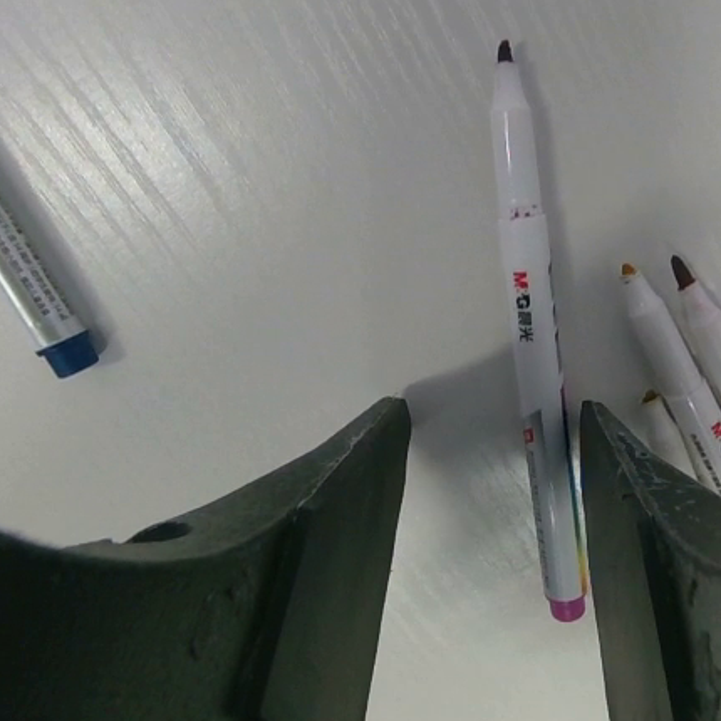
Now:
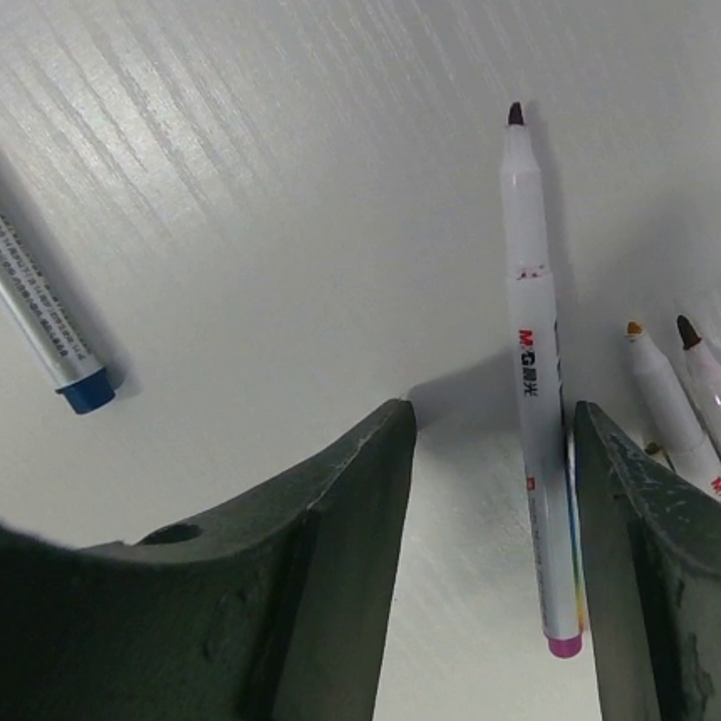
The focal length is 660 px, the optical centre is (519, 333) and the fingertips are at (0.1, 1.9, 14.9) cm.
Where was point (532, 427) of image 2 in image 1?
[527, 376]
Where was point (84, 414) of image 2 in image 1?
[66, 378]
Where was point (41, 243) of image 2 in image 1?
[21, 200]
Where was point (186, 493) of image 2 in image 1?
[174, 462]
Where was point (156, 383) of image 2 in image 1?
[141, 347]
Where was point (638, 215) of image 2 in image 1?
[628, 155]
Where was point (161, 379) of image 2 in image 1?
[147, 344]
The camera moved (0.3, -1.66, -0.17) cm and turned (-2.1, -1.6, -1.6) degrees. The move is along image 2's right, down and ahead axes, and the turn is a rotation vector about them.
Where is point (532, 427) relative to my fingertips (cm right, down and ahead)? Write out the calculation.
Match in image 1: (527, 376)
Lens distortion: small
Corrected for the turn = (527, 376) rotated by (2.1, 1.6, 1.6) degrees = (545, 352)
Shift in y = 352 − 427 = -75 px
Pixels from centre = 352 − 333 = 19 px
Depth = (focal length × move down − pixels from centre × move ahead) ÷ shift = (660 × (-1.66) − 19 × (-0.17)) ÷ (-75) = (-1095.6 − (-3.23)) ÷ (-75) = -1092.37 ÷ (-75) = 14.6 cm
Right of the camera = (x − centre x) × depth ÷ focal length = (532 − 519) × 14.6 ÷ 660 = 0.3 cm
Down from the camera = (y − centre y) × depth ÷ focal length = (427 − 333) × 14.6 ÷ 660 = 2.1 cm
From the fingertips = (right, down, depth) − fingertips = (0.3, 2.1, 14.6) − (0.1, 1.9, 14.9) = (0.2, 0.2, -0.3) cm
Would the fingertips close on that exact spot? yes
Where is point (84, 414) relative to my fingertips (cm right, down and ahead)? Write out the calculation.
Match in image 1: (66, 378)
Lens distortion: small
Corrected for the turn = (66, 378) rotated by (2.1, 1.6, 1.6) degrees = (93, 341)
Shift in y = 341 − 414 = -73 px
Pixels from centre = 341 − 333 = 8 px
Depth = (focal length × move down − pixels from centre × move ahead) ÷ shift = (660 × (-1.66) − 8 × (-0.17)) ÷ (-73) = (-1095.6 − (-1.36)) ÷ (-73) = -1094.24 ÷ (-73) = 15.0 cm
Right of the camera ≈ -10.0 cm
Down from the camera ≈ 1.9 cm
From the fingertips = (right, down, depth) − fingertips = (-10.0, 1.9, 15.0) − (0.1, 1.9, 14.9) = (-10.1, 0.0, 0.1) cm
Would the fingertips close on that exact spot? no
